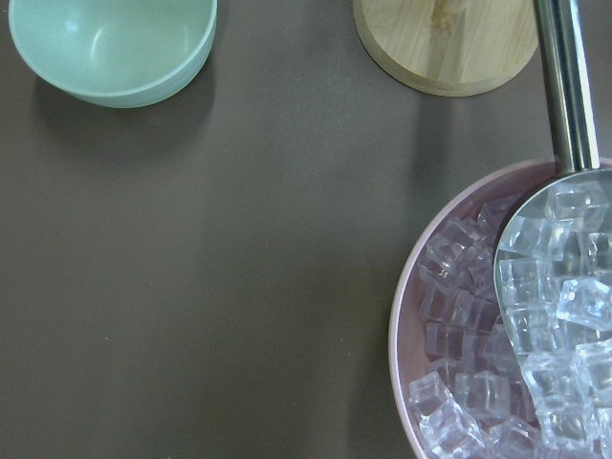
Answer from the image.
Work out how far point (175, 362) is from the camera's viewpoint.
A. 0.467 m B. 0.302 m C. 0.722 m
B
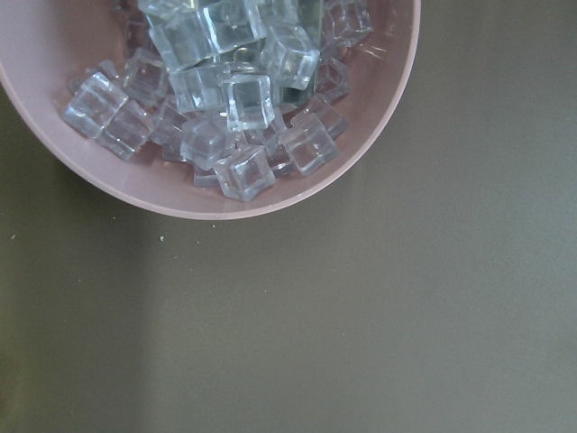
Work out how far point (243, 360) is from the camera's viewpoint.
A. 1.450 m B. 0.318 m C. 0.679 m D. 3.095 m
B
